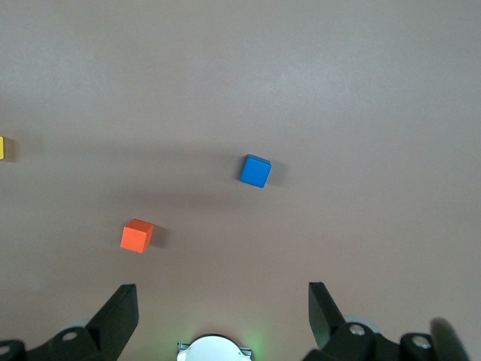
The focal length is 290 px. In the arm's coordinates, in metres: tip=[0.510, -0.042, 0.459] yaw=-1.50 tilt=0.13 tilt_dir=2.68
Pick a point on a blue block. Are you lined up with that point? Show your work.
Blue block: at (256, 171)
Spot straight below the gripper: (248, 164)
Offset right in the picture ≈ 0.016 m
Offset up in the picture ≈ -0.013 m
Picture right, in the arm's axes = (cos(yaw), sin(yaw)) = (cos(-1.50), sin(-1.50)) = (0.071, -0.997)
Picture up, in the arm's axes = (-sin(yaw), cos(yaw)) = (0.997, 0.071)
Move = offset right × picture right + offset up × picture up = 0.016 × (0.071, -0.997) + (-0.013) × (0.997, 0.071) = (-0.012, -0.017) m
Target = tip + move = (0.510, -0.042) + (-0.012, -0.017) = (0.498, -0.059) m
Distance to move = √((-0.012)² + (-0.017)²) = 0.021 m
Lined up (within 0.02 m)? 0.021 ≥ 0.02, so no
